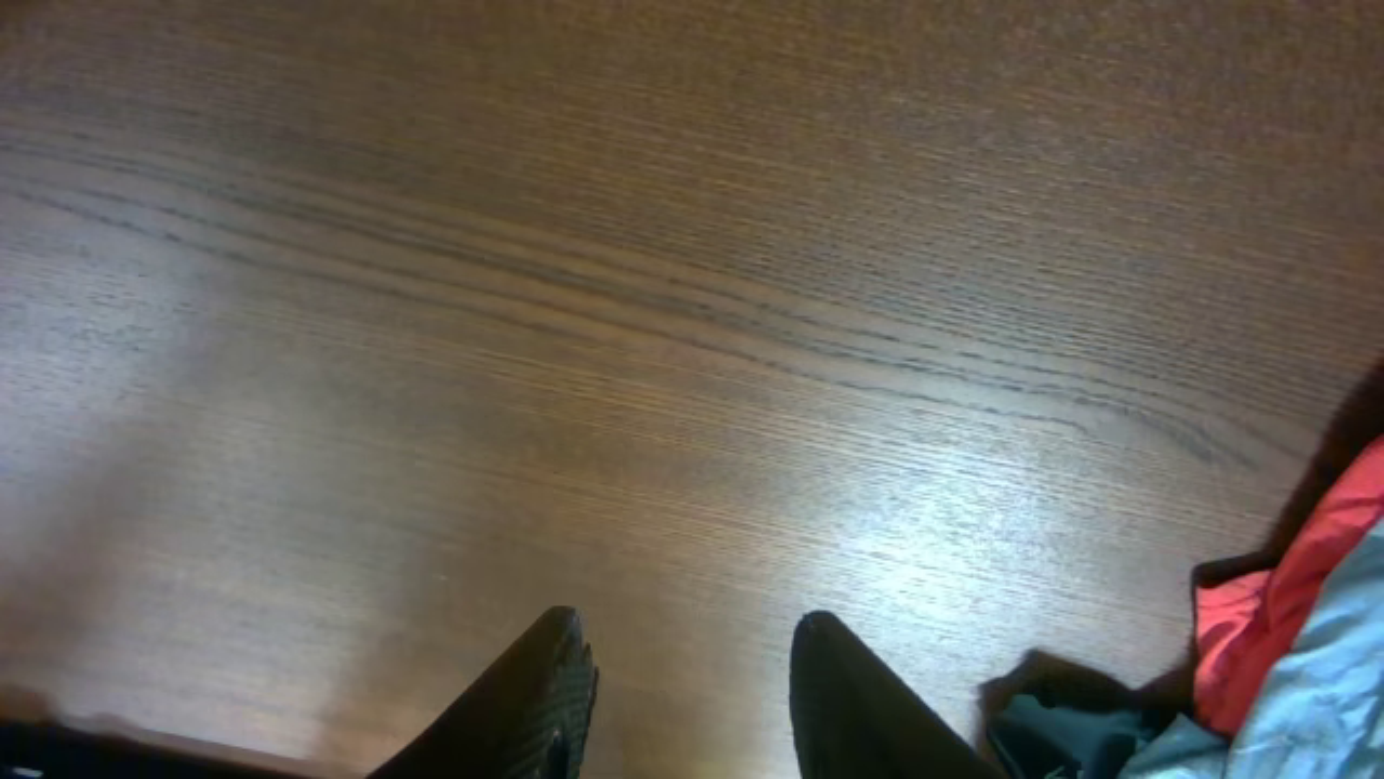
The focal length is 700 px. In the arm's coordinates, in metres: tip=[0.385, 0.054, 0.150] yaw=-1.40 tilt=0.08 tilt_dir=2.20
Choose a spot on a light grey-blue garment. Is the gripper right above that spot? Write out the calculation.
Light grey-blue garment: pixel (1309, 734)
Where the gripper would land: (724, 280)
Gap right in the image: about 0.226 m
Gap up in the image: about -0.161 m
Image right, in the arm's axes = (cos(yaw), sin(yaw)) = (cos(-1.40), sin(-1.40)) = (0.170, -0.985)
Image up, in the arm's axes = (-sin(yaw), cos(yaw)) = (0.985, 0.170)
Move = gap right * image right + gap up * image up = 0.226 * (0.170, -0.985) + (-0.161) * (0.985, 0.170) = (-0.120, -0.250) m
Goal = tip + move = (0.385, 0.054) + (-0.120, -0.250) = (0.265, -0.196) m
Length of the move = sqrt((-0.120)^2 + (-0.250)^2) = 0.277 m
Lined up (within 0.02 m)? 0.277 >= 0.02, so no
